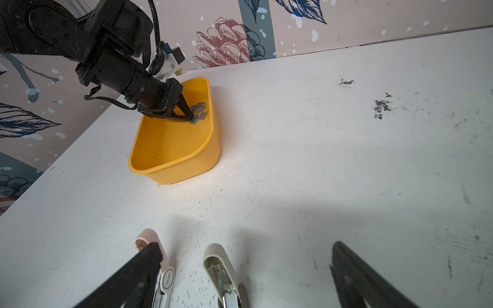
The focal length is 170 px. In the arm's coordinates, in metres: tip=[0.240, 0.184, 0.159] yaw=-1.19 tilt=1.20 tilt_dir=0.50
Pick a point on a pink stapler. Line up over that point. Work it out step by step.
Pink stapler: pixel (165, 275)
Going straight down, the gripper lands at: (281, 282)
Error right in the image ≈ -0.144 m
Error up in the image ≈ 0.010 m
Image right, in the arm's axes = (cos(yaw), sin(yaw)) = (cos(-1.19), sin(-1.19)) = (0.372, -0.928)
Image up, in the arm's axes = (-sin(yaw), cos(yaw)) = (0.928, 0.372)
Move = error right × image right + error up × image up = -0.144 × (0.372, -0.928) + 0.010 × (0.928, 0.372) = (-0.044, 0.137) m
New position = tip + move = (0.240, 0.184) + (-0.044, 0.137) = (0.196, 0.321) m
Distance to move = √((-0.044)² + 0.137²) = 0.144 m
Lined up before moving (within 0.02 m)? 0.144 ≥ 0.02, so no
